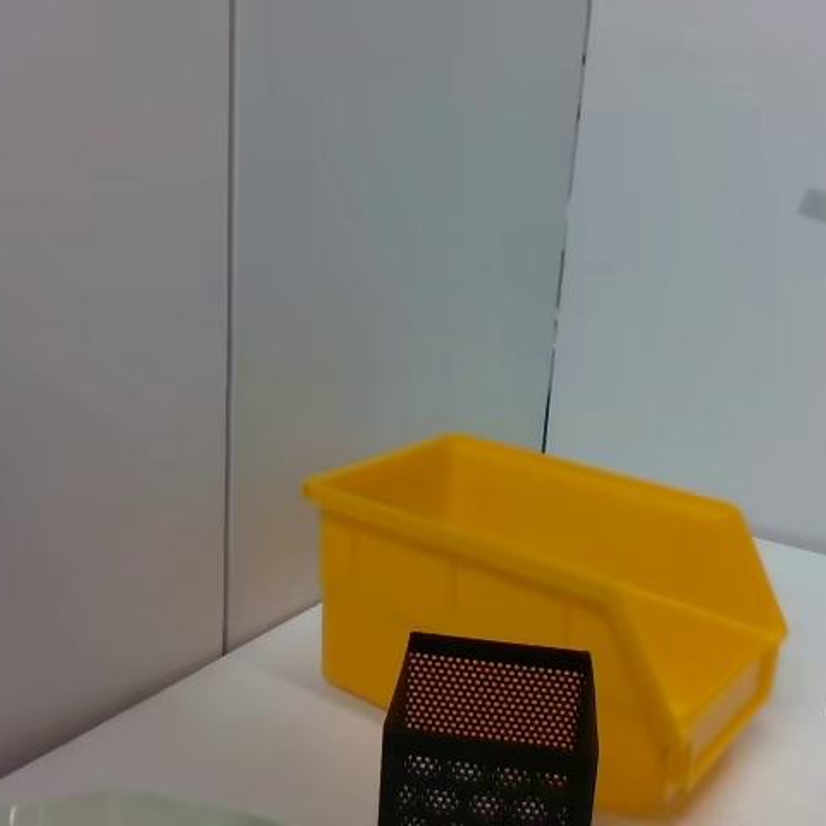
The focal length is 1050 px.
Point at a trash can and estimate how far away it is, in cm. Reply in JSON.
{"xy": [560, 577], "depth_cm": 46.2}
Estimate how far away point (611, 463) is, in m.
0.912
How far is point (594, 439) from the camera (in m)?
0.915
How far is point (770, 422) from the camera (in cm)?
83.5
